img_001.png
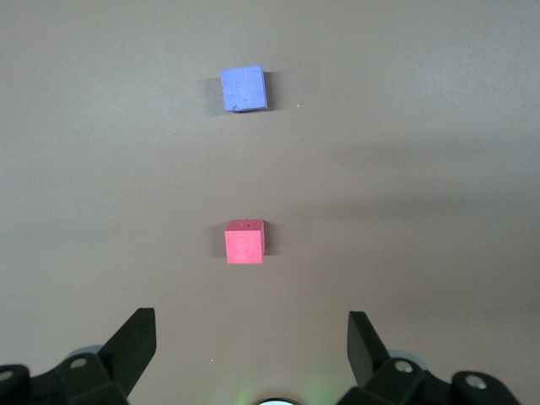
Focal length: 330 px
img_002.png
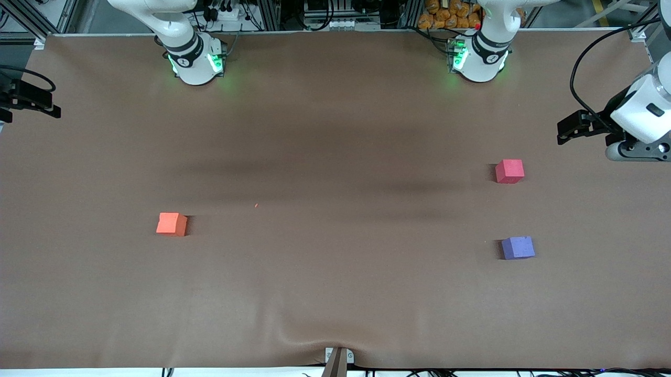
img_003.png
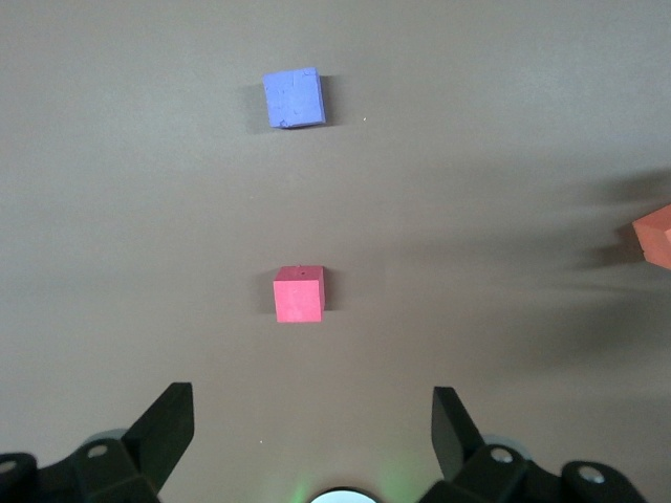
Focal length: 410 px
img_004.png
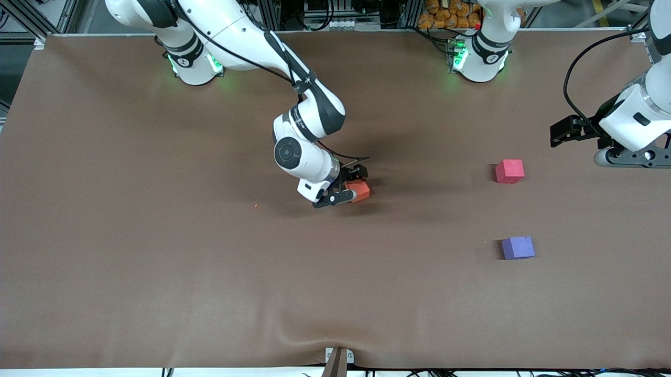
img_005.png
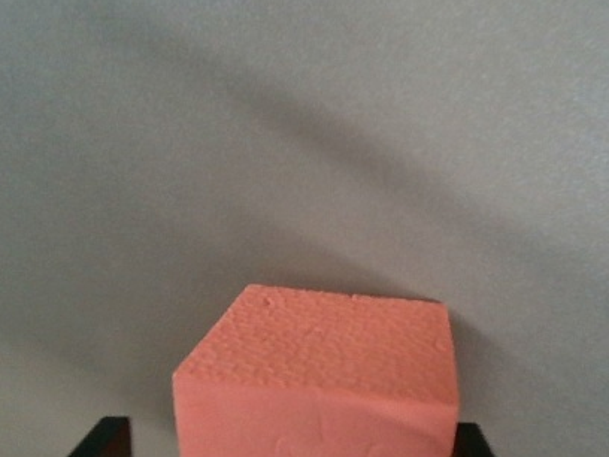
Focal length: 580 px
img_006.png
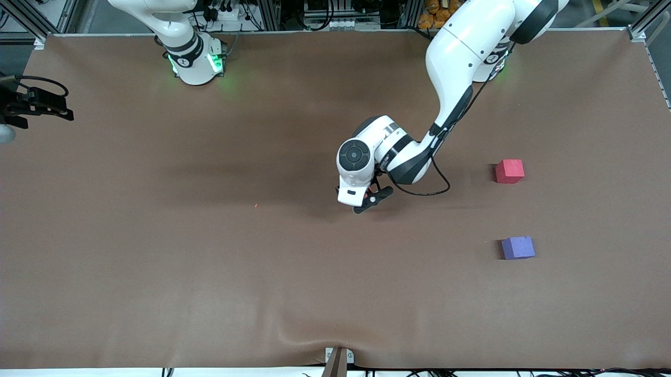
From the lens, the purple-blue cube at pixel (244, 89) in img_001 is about 48 centimetres away.
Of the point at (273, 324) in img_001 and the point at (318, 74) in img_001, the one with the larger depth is the point at (273, 324) in img_001.
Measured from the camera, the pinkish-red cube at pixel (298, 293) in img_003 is 53 centimetres away.
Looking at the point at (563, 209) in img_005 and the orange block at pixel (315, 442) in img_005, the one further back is the point at (563, 209) in img_005.
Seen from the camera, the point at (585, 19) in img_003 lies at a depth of 48 centimetres.
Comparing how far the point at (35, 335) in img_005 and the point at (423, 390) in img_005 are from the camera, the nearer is the point at (423, 390) in img_005.
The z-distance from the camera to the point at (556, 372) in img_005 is 16 centimetres.
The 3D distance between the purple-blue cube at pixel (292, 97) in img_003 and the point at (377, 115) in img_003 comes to 12 centimetres.
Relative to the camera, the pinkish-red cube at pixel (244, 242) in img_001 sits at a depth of 55 centimetres.
